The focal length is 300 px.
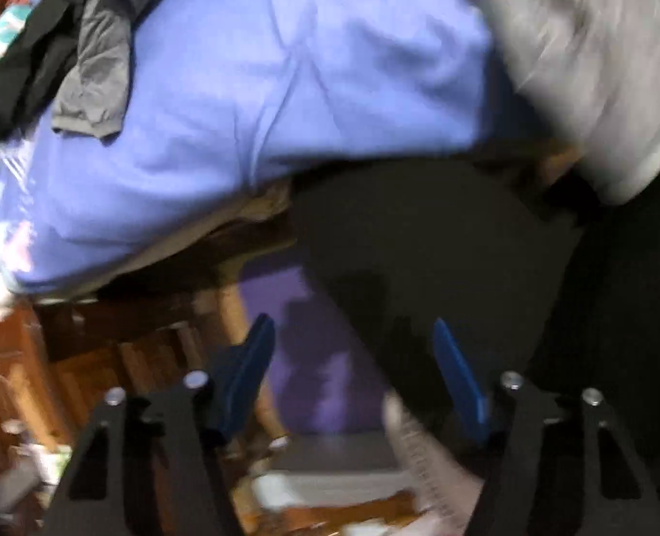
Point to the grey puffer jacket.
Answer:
[604,56]

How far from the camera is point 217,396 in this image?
75mm

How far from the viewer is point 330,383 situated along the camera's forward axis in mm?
663

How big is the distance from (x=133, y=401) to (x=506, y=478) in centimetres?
9.6

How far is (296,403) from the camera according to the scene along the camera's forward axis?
67.4 centimetres

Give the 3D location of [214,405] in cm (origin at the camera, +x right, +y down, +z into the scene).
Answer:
(-3.2, 3.8, 7.1)

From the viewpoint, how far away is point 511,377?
0.237 ft

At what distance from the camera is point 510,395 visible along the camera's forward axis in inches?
2.59

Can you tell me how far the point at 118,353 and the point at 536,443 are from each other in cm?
54.8

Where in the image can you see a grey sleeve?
(103,70)

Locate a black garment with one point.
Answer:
(15, 79)

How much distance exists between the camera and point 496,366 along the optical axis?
0.083 m

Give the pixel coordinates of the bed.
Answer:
(262, 89)

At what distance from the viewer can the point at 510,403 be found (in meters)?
0.065

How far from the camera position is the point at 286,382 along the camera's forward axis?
26.52 inches

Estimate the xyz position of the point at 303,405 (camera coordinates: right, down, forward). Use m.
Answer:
(-0.068, 0.336, 0.673)

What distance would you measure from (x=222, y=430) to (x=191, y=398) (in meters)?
0.013
